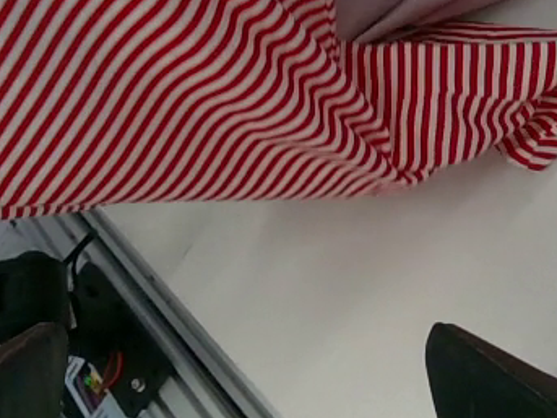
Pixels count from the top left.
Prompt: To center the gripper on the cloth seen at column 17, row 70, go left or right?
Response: left

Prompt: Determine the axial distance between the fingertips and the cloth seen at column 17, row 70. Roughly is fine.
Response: 20 centimeters

